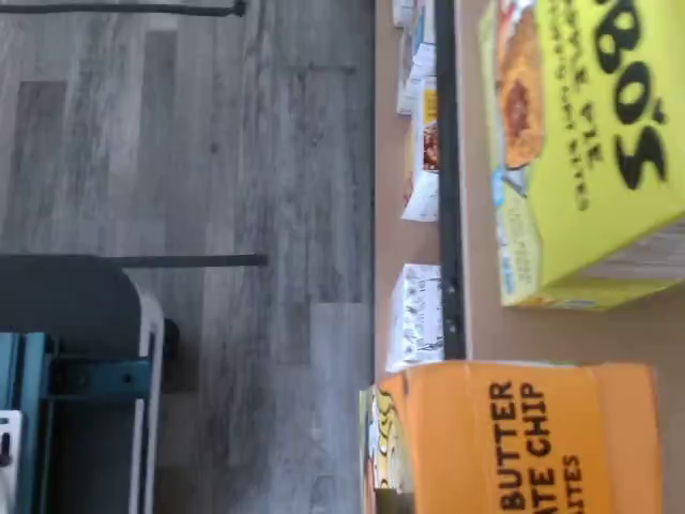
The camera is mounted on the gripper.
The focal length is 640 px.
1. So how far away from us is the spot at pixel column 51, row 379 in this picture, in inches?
25.2 in or so.
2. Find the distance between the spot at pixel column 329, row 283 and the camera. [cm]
It's roughly 104.7 cm from the lens.
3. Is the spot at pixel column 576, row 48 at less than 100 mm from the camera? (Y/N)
N
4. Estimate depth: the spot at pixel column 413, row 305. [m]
The spot at pixel column 413, row 305 sits about 0.788 m away.
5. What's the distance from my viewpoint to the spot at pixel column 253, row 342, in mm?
Around 1019 mm.
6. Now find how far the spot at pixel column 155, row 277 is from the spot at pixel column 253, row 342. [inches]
About 7.5 in apart.
